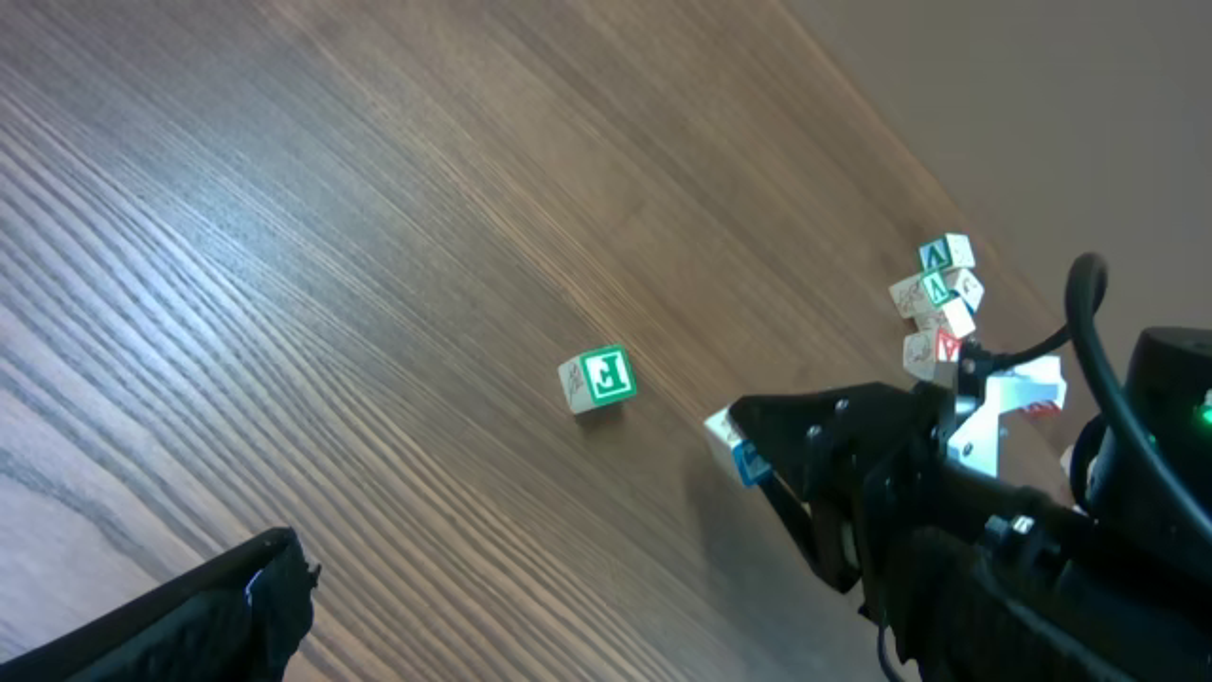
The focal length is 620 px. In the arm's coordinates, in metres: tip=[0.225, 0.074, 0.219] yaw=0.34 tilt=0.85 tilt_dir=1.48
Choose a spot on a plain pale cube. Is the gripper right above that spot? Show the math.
Plain pale cube: at (733, 453)
Spot straight below the gripper: (395, 536)
Error right in the picture ≈ 0.161 m
Error up in the picture ≈ 0.044 m
Picture right, in the arm's axes = (cos(yaw), sin(yaw)) = (cos(0.34), sin(0.34)) = (0.943, 0.333)
Picture up, in the arm's axes = (-sin(yaw), cos(yaw)) = (-0.333, 0.943)
Move = error right · picture right + error up · picture up = 0.161 · (0.943, 0.333) + 0.044 · (-0.333, 0.943) = (0.137, 0.095) m
Target = tip + move = (0.225, 0.074) + (0.137, 0.095) = (0.362, 0.169) m
Length of the move = √(0.137² + 0.095²) = 0.167 m
Lined up (within 0.02 m)? 0.167 ≥ 0.02, so no
